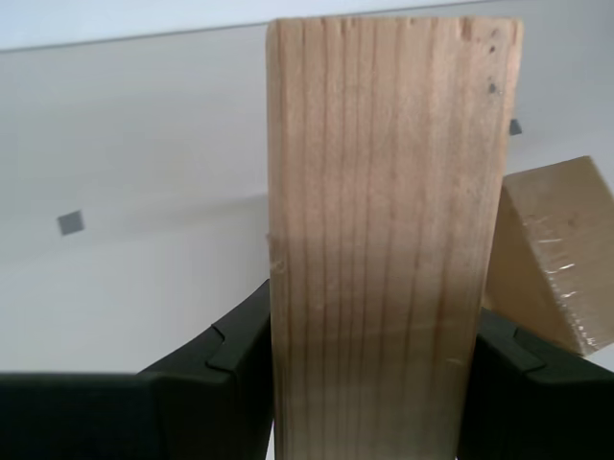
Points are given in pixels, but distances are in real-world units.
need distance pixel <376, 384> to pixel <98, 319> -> 40.6 centimetres
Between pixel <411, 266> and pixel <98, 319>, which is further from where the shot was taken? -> pixel <98, 319>
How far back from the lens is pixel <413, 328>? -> 6.5 centimetres
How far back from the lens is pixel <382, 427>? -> 7.2 centimetres
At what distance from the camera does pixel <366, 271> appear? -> 6.1 centimetres
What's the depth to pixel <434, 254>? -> 6.0 centimetres
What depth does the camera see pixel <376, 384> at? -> 6.9 centimetres
